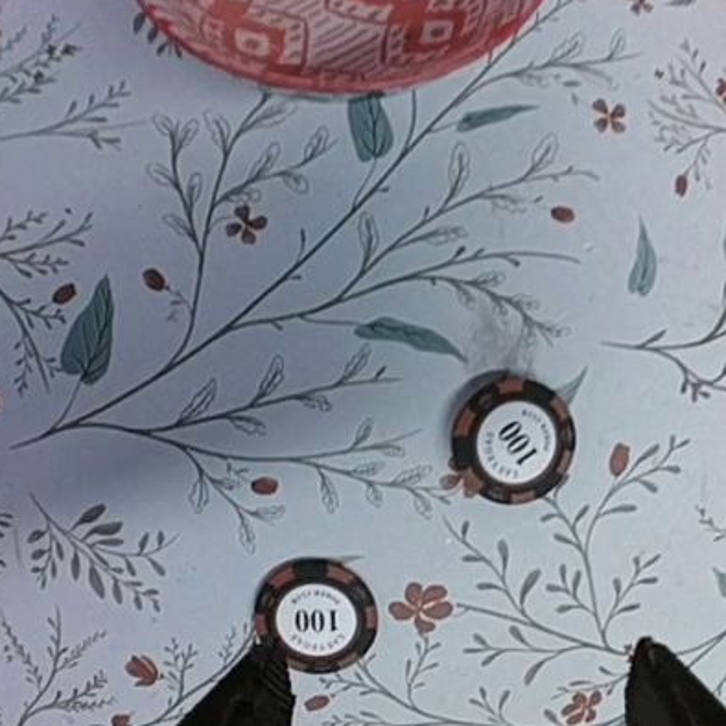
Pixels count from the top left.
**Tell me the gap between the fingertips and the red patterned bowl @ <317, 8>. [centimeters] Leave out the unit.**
18.8

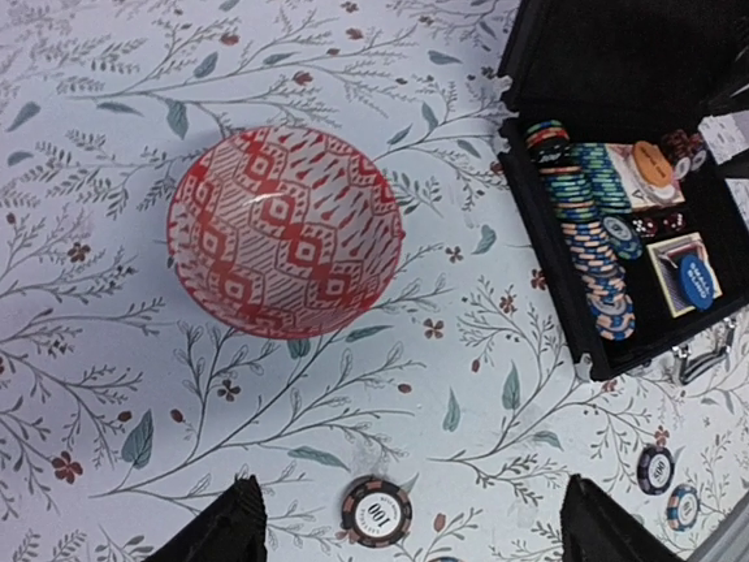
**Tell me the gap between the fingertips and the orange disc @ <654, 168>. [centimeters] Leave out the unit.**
37.1

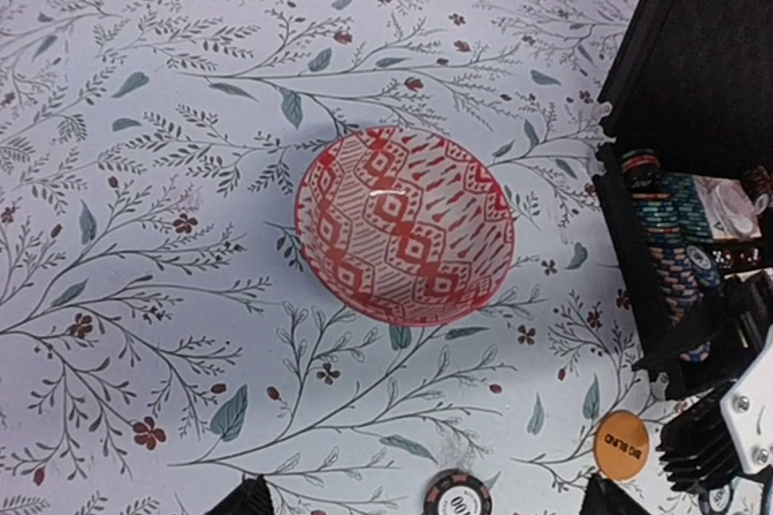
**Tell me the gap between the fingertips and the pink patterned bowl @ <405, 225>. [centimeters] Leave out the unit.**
20.7

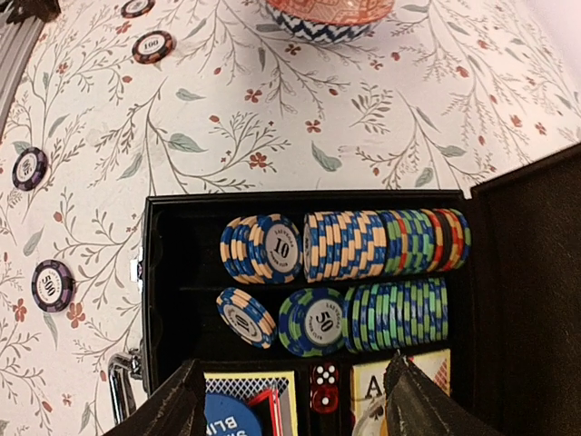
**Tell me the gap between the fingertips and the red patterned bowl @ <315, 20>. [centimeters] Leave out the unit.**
21.3

